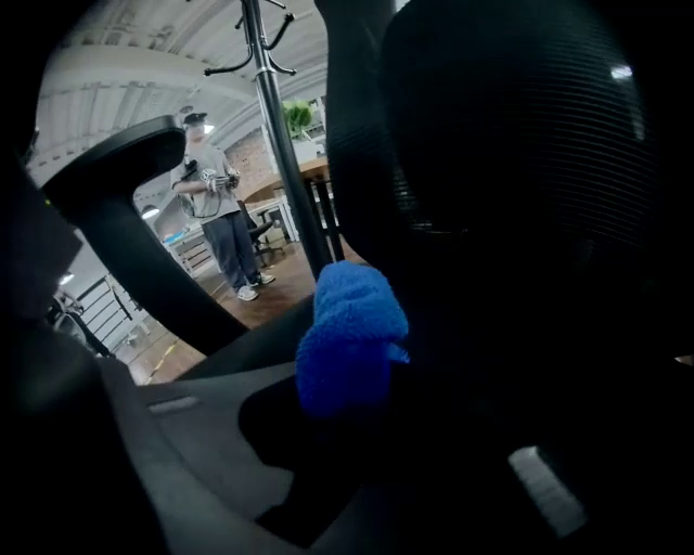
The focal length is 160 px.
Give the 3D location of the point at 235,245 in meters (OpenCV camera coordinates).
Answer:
(-0.999, -0.257, 1.260)

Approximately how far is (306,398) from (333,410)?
1.3 cm

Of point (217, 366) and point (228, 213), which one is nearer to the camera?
point (217, 366)

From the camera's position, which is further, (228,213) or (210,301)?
(228,213)

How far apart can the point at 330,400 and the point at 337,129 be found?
0.573ft

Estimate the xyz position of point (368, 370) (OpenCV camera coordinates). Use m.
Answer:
(0.008, 0.040, 0.063)

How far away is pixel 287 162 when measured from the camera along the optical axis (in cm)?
30.5

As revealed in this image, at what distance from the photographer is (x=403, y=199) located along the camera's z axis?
11.3 cm

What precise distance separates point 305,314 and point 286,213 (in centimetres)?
269.1

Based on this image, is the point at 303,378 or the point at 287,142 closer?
the point at 303,378

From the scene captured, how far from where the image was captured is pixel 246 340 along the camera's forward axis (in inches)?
4.77

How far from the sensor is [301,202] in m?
0.353

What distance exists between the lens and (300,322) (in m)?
0.136

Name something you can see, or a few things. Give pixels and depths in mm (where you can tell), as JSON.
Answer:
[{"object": "dark mesh backrest", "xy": [511, 163]}, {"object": "cloth", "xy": [349, 336], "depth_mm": 63}, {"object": "coat stand pole", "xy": [281, 141], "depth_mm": 281}, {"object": "bystander", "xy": [211, 194]}]

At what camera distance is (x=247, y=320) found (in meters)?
1.049

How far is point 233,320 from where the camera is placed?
15.9cm

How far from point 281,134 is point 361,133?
0.310 m

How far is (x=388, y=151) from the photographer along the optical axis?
3.73 inches
